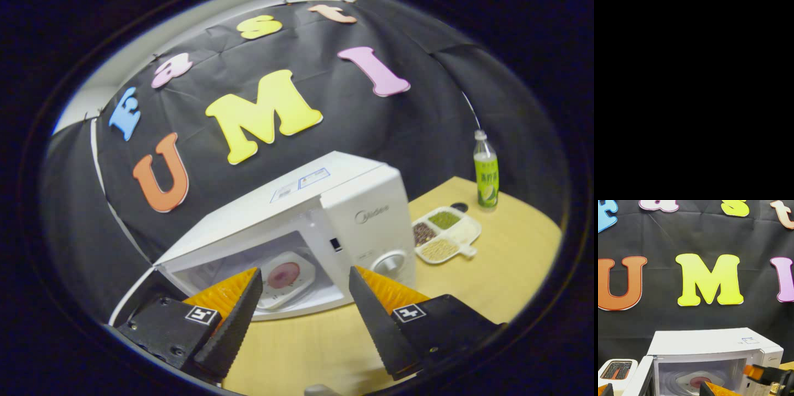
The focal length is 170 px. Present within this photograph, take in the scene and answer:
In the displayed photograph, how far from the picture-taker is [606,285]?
26.90 inches

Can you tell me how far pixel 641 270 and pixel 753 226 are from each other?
705mm

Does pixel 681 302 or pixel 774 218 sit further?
pixel 774 218

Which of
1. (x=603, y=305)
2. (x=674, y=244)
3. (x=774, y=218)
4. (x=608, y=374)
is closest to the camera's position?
(x=608, y=374)

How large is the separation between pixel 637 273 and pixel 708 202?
2.039 feet

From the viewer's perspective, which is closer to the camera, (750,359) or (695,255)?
(750,359)

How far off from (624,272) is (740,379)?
682 mm

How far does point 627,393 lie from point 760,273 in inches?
33.23

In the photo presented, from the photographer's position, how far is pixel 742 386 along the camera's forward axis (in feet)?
1.453

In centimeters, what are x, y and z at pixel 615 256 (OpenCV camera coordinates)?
(-37.0, -23.5, 70.4)

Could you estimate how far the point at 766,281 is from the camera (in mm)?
835

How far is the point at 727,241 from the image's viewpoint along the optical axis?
2.732 feet

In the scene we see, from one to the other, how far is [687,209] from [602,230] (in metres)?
0.461

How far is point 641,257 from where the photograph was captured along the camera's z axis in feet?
2.403

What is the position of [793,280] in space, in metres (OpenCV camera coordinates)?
(0.577, -0.129, 0.856)

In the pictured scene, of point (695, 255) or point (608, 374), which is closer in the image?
point (608, 374)

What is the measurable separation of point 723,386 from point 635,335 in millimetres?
457

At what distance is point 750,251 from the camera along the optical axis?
851 mm

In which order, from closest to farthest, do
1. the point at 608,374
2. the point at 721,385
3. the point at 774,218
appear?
the point at 608,374, the point at 721,385, the point at 774,218

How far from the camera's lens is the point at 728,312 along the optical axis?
0.804 metres

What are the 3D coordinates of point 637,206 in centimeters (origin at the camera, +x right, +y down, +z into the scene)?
(-27.7, -56.7, 73.3)

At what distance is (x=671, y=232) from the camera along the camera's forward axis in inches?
30.49

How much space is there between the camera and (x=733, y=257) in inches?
32.69
